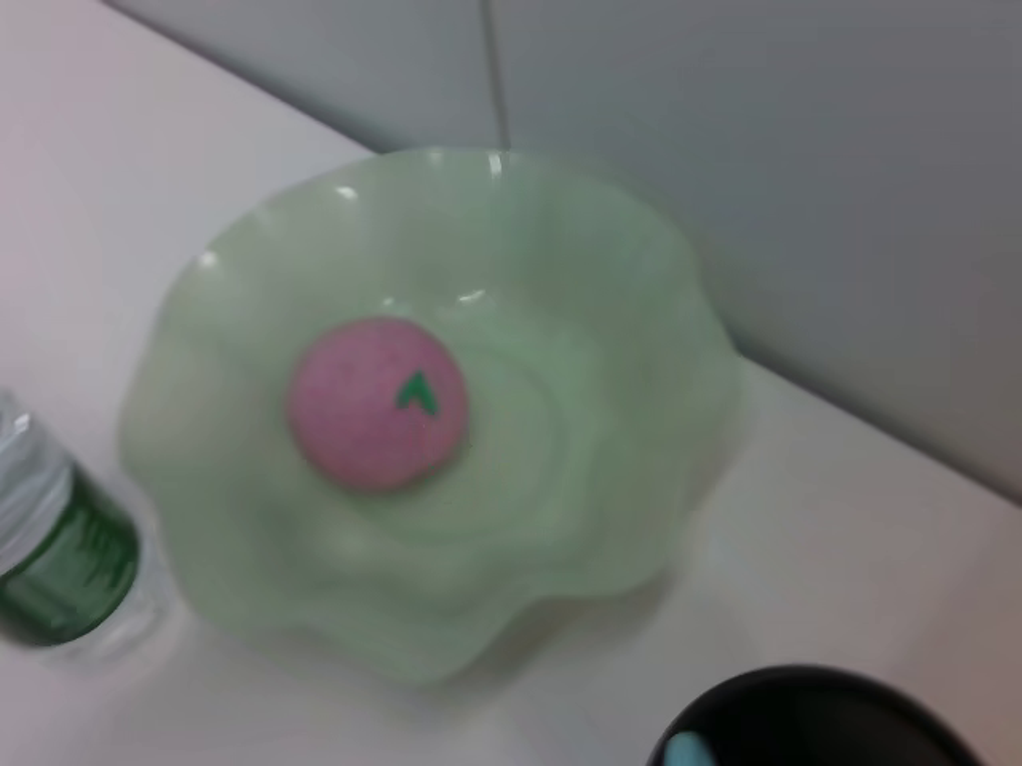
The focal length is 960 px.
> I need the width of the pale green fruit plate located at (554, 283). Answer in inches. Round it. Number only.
8
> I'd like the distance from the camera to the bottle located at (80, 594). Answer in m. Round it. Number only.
0.31
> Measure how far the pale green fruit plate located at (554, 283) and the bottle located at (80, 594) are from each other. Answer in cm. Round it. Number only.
21
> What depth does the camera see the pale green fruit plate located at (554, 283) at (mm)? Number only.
403
